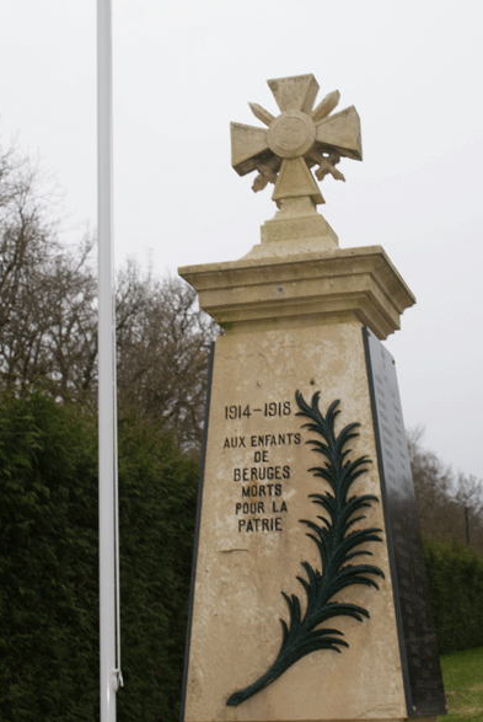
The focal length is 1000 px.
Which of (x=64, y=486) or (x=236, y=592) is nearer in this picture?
(x=236, y=592)

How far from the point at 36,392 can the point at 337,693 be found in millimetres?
4690

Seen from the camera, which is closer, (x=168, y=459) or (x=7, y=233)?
(x=168, y=459)

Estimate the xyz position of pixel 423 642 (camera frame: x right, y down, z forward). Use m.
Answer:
(0.84, 1.29, 4.68)

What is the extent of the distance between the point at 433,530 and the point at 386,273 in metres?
34.9

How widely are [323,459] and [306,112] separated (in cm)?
187

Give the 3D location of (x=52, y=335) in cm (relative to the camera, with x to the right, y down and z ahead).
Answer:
(-374, -51, 1975)

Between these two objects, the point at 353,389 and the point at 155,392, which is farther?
the point at 155,392

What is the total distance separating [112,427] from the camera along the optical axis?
396 cm

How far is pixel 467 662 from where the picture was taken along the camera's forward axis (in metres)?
18.0

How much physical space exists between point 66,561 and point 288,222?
4.47 meters

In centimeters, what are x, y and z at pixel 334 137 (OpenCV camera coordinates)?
(48, -114, 512)

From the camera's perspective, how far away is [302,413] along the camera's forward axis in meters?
4.71

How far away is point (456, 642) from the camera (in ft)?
72.8

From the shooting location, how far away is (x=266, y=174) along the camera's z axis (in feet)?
17.5

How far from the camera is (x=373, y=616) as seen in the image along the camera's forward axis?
14.4 feet

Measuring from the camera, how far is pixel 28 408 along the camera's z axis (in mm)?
8234

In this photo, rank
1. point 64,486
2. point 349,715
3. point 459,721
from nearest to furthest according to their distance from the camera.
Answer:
point 349,715, point 64,486, point 459,721

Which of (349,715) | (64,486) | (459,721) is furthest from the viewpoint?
(459,721)

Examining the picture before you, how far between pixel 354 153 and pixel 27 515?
4441 millimetres

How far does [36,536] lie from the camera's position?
8.21m

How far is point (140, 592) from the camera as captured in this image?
31.8 feet

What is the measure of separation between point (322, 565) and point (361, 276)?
1338 mm
